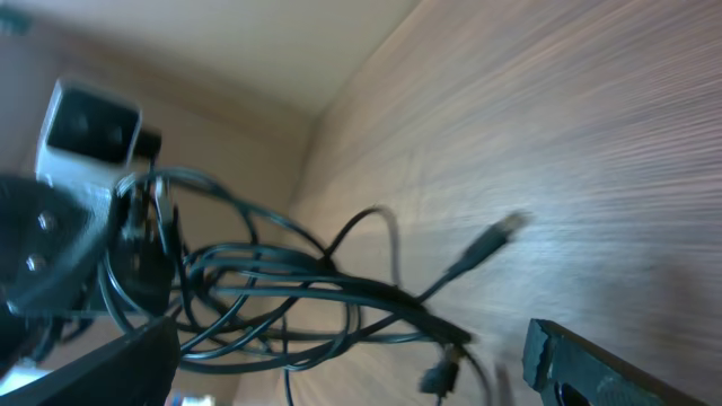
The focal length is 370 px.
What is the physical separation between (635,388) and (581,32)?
27.2 centimetres

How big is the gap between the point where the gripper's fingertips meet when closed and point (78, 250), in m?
0.138

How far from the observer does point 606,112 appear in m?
0.220

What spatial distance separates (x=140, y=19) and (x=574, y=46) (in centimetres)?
88.6

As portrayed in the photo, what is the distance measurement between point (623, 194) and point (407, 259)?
0.208m

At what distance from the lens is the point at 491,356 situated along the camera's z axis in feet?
0.788

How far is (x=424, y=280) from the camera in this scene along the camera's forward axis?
1.096ft

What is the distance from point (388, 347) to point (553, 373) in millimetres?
288

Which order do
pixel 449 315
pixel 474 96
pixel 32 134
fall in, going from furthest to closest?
pixel 32 134
pixel 474 96
pixel 449 315

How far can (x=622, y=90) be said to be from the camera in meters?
0.215

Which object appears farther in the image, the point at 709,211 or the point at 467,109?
the point at 467,109

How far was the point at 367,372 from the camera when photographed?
0.373m

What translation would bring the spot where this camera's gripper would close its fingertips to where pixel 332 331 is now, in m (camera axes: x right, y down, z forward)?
(-0.033, 0.136, 0.390)

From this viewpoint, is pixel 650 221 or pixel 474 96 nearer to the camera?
pixel 650 221

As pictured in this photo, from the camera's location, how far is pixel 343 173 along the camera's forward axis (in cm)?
65.9

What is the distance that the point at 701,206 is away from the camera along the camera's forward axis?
0.163m

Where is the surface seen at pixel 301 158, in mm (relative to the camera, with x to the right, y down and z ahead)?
(-155, -122, 1025)

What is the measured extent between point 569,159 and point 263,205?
835 mm

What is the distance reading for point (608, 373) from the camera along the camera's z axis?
0.067m

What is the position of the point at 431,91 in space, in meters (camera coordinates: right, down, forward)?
(0.090, -0.134, 0.444)

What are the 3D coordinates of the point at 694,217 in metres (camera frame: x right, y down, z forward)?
(0.152, 0.007, 0.164)

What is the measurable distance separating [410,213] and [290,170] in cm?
66.9

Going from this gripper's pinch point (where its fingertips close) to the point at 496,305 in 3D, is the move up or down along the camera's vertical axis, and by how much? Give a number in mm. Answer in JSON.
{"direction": "down", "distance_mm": 36}

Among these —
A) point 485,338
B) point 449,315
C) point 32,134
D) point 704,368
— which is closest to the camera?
point 704,368

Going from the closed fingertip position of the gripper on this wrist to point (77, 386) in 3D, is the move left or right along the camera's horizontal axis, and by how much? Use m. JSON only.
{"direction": "left", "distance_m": 0.047}

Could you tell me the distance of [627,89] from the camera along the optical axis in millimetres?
212

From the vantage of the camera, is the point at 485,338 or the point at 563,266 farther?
the point at 485,338
